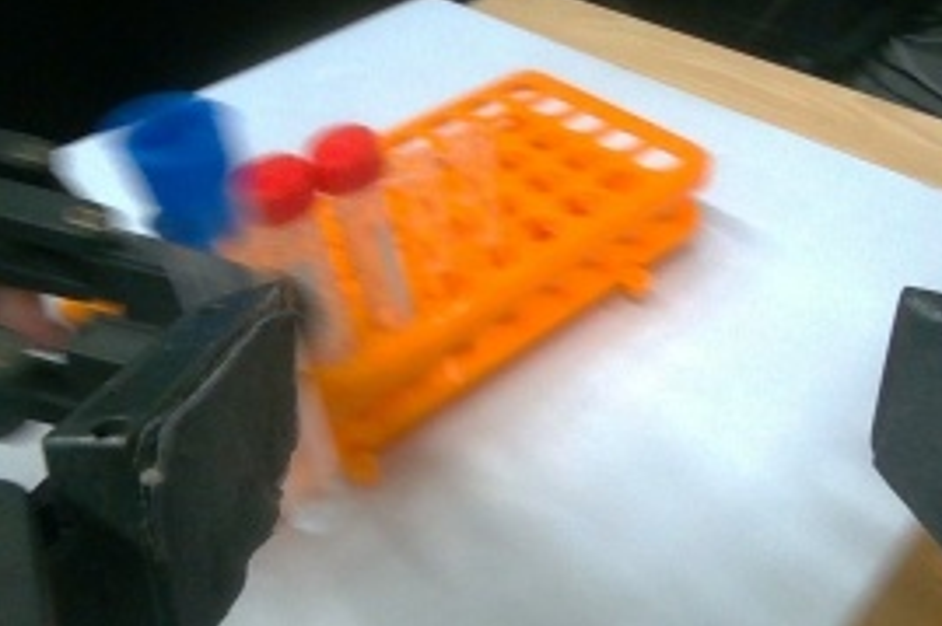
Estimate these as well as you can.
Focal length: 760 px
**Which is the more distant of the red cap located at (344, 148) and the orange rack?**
orange rack

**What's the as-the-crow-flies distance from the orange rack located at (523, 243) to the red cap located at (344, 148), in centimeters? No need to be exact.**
10

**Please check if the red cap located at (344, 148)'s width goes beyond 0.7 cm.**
yes

